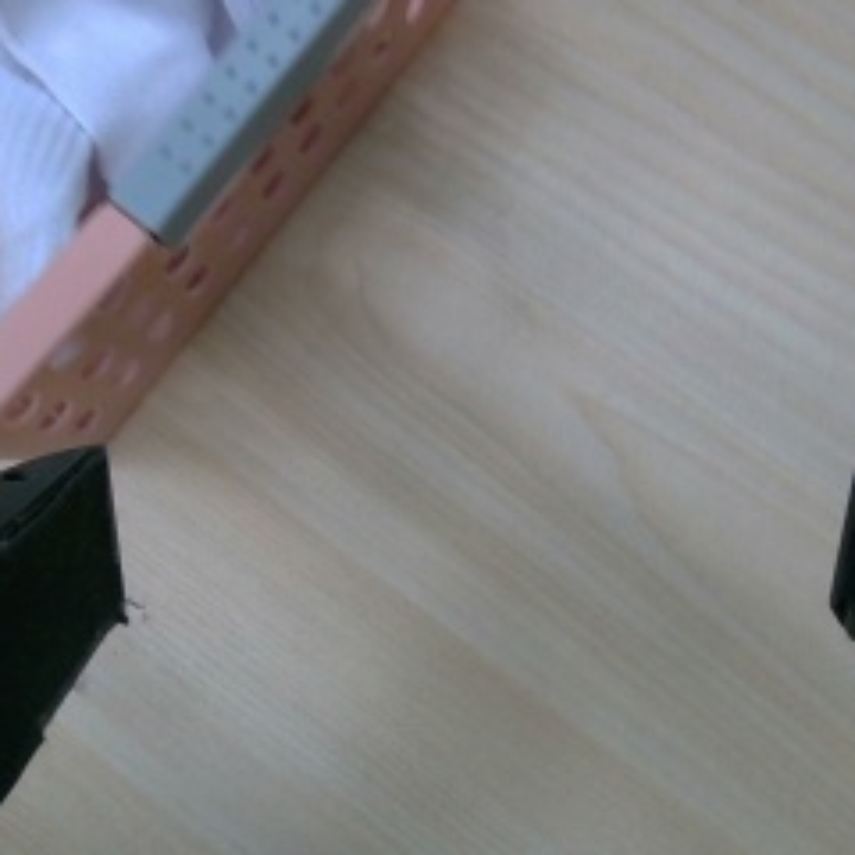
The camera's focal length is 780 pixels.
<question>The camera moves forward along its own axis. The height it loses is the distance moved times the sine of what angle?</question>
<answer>83°</answer>
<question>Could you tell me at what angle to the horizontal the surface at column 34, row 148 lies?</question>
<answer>16°</answer>
